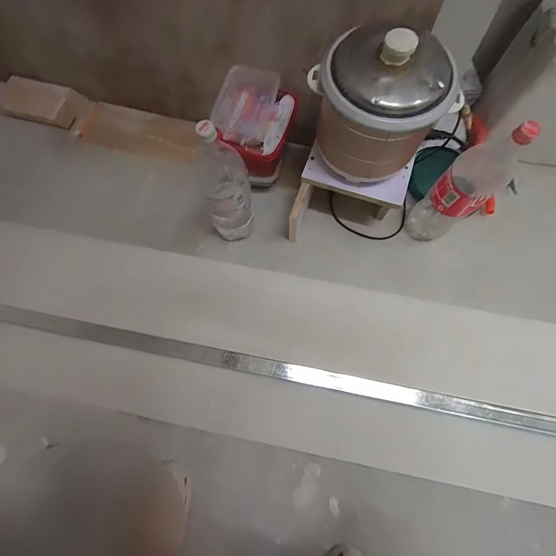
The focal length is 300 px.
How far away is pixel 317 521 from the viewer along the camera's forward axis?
0.61 m

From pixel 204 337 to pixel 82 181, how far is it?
65.9 cm

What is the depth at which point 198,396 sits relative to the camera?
0.65m

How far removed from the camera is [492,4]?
570 mm

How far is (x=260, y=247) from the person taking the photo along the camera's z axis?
2.439ft

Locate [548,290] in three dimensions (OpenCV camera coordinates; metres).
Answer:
(0.952, 0.043, 1.047)

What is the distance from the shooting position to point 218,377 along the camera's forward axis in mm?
672

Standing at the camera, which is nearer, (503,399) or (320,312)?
(320,312)

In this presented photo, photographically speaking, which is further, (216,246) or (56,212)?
(56,212)

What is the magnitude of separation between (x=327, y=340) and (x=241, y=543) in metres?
0.43

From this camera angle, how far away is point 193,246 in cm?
76.3

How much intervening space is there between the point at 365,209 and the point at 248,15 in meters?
0.50

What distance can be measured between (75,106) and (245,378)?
0.90 metres

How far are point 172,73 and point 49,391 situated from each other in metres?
0.85

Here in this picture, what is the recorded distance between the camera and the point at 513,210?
0.77 meters

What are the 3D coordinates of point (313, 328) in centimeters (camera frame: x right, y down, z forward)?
(8.3, 11.6, 68.2)

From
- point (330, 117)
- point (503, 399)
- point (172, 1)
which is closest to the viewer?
point (330, 117)

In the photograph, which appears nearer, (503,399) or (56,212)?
(56,212)

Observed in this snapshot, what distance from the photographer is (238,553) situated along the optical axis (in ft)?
1.87

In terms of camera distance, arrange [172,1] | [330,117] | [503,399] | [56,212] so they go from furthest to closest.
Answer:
[503,399] → [56,212] → [172,1] → [330,117]

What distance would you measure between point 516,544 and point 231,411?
0.63m

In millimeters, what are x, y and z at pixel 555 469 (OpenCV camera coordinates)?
(689, 476, 738)

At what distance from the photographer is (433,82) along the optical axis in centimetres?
45.6
